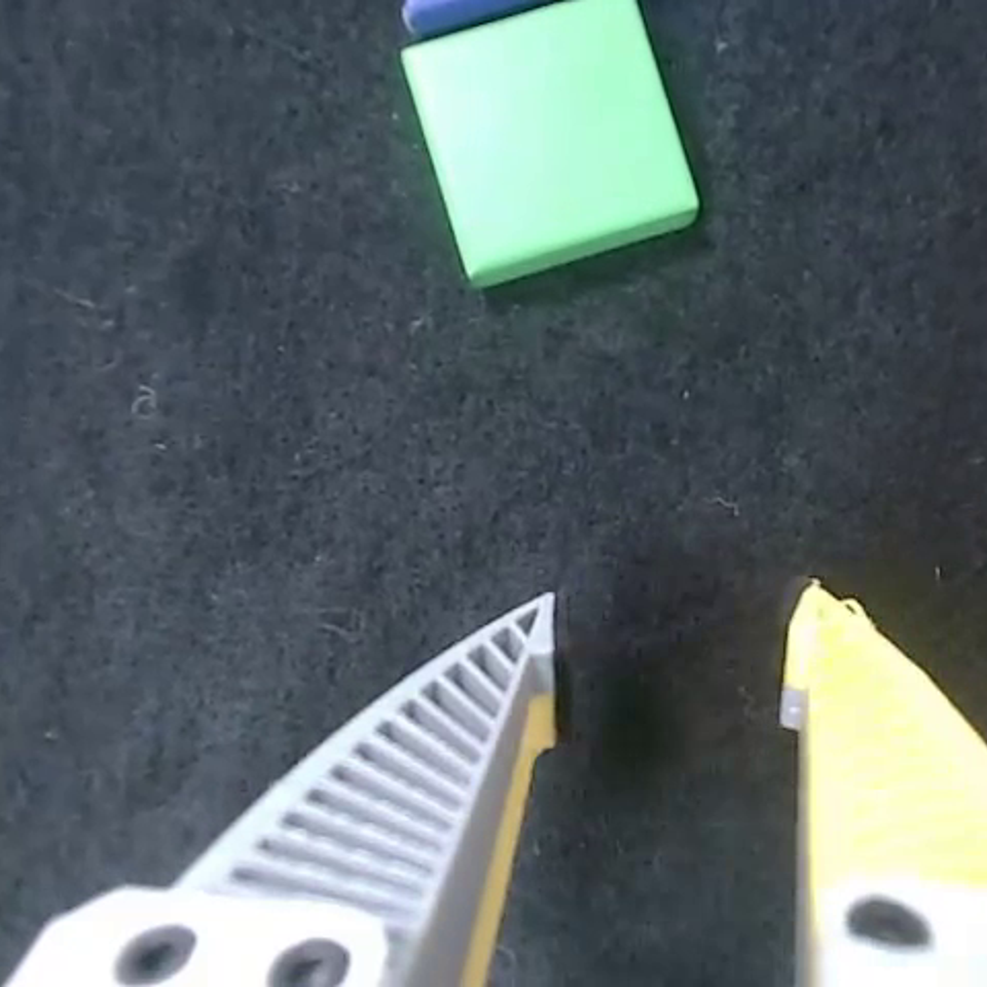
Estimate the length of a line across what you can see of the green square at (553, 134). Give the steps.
True size ≈ 3.8 cm
Opposite edges: (437, 170), (665, 100)
Apparent size = √((665 − 437)² + (170 − 100)²) = 239 px
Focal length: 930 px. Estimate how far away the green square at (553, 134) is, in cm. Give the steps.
Depth = focal length × true size / apparent size = 930 × 3.8 / 239 = 14.8 cm
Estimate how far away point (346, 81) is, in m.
0.16
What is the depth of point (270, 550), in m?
0.16
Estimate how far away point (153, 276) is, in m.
0.16
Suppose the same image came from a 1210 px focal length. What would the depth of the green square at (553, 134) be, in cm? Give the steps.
Depth = focal length × true size / apparent size = 1210 × 3.8 / 239 = 19.2 cm
